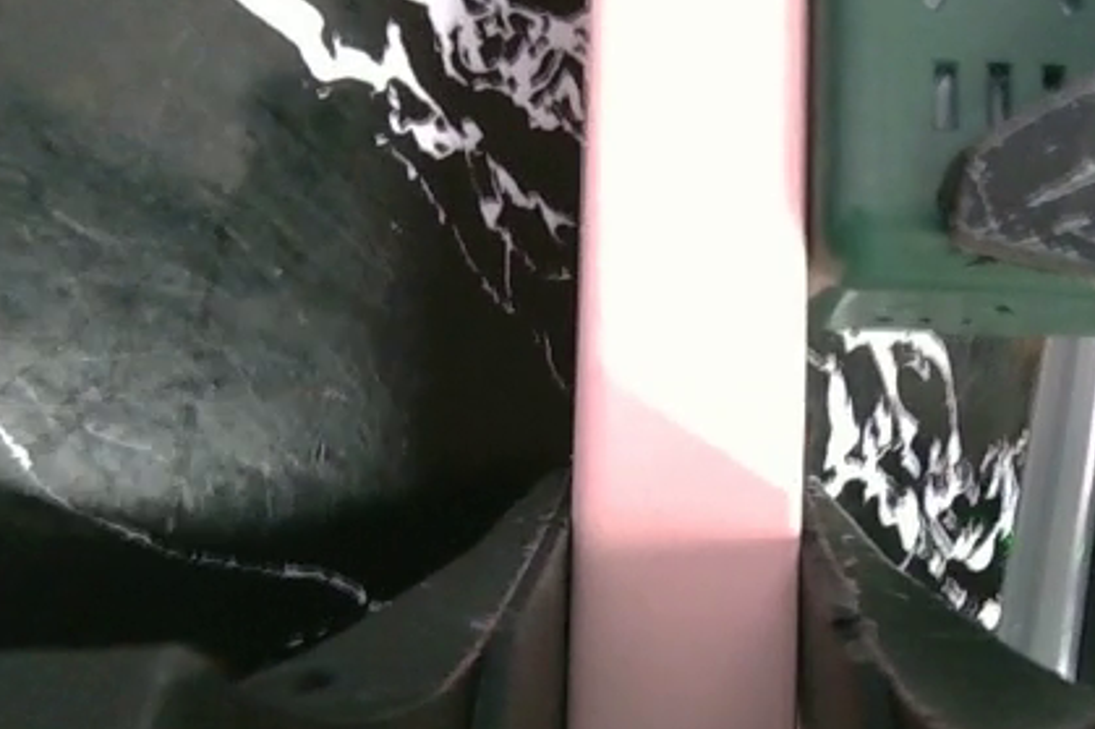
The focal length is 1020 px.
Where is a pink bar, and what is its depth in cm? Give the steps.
Pixel: (691, 254)
Edges: (581, 357), (803, 363)
Apparent span = sqrt((803 - 581)^2 + (363 - 357)^2) = 222 px
True span ≈ 2.6 cm
Distance from the camera = focal length * true span / apparent span = 1020 * 2.6 / 222 = 11.9 cm
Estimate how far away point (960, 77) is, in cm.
11.9
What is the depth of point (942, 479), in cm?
24.6
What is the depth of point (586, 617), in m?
0.12
